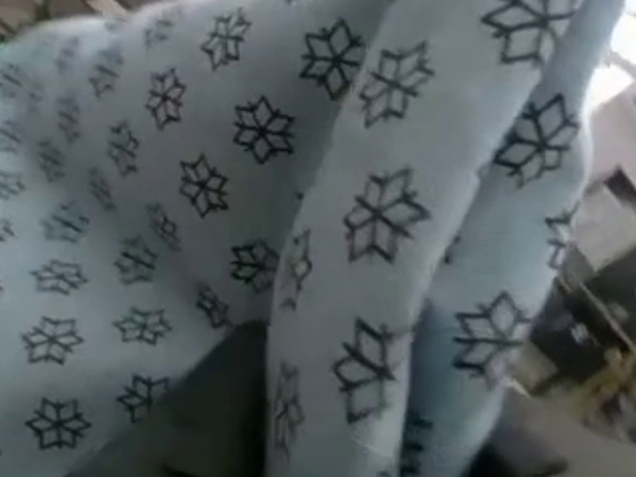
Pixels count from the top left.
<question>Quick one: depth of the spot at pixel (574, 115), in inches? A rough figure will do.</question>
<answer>About 3 inches</answer>
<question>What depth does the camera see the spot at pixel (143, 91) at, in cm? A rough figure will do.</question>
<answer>About 11 centimetres</answer>
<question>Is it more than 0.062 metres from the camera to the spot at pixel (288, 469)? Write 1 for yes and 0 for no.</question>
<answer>1</answer>
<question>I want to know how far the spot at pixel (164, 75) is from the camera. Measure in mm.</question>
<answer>About 109 millimetres</answer>
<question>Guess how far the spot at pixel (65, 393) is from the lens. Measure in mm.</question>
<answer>About 108 millimetres</answer>
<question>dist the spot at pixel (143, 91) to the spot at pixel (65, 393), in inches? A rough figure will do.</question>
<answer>About 2 inches</answer>
